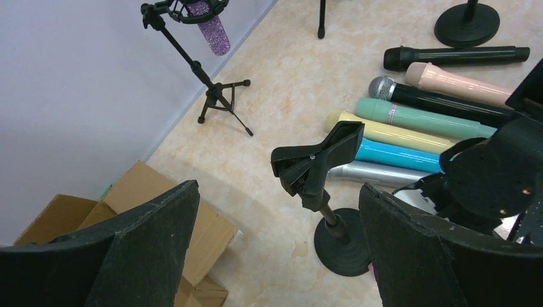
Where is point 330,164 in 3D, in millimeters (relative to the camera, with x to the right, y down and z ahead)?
(42, 8, 214)

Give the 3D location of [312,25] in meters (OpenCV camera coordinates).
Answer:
(0.094, -0.333, 0.717)

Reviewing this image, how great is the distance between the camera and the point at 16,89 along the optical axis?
0.49 m

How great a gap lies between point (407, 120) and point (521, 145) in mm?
316

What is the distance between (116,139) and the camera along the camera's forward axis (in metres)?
0.66

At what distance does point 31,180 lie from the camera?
0.56 m

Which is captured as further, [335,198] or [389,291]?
[335,198]

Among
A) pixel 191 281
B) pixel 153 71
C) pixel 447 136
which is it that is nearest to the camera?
pixel 191 281

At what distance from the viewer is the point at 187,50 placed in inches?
27.88

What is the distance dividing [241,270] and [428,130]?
41.6 cm

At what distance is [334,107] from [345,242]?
0.28 metres

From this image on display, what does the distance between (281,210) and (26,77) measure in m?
0.52

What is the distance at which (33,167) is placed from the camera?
21.84 inches

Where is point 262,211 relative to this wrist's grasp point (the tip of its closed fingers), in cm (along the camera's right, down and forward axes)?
(-2.6, 9.3, 39.1)

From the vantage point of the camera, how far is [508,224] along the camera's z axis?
1.307ft

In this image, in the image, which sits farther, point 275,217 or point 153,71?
point 153,71

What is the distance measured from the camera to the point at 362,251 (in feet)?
1.44

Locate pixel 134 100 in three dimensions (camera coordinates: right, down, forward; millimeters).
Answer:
(-338, -127, 659)

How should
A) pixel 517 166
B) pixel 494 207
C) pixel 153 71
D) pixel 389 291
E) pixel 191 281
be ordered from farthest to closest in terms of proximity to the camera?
pixel 153 71, pixel 191 281, pixel 494 207, pixel 517 166, pixel 389 291

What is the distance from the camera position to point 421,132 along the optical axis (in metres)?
0.49

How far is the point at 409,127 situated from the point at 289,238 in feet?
0.96

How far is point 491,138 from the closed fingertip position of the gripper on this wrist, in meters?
0.17

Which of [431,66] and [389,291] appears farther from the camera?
[431,66]

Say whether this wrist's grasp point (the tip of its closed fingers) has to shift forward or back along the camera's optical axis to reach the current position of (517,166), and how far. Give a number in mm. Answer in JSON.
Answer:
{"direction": "forward", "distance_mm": 40}

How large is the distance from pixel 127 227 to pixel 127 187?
505 mm

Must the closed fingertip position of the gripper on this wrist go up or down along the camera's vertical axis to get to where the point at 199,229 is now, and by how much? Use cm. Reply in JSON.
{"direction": "down", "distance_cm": 10.0}

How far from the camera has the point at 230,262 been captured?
20.37 inches
